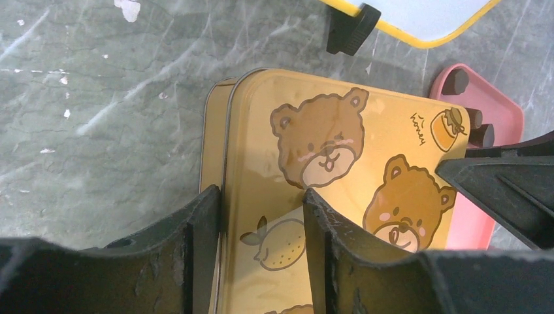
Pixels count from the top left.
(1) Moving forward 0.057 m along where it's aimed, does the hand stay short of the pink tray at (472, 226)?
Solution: yes
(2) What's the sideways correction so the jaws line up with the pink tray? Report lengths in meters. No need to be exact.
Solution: right 0.27
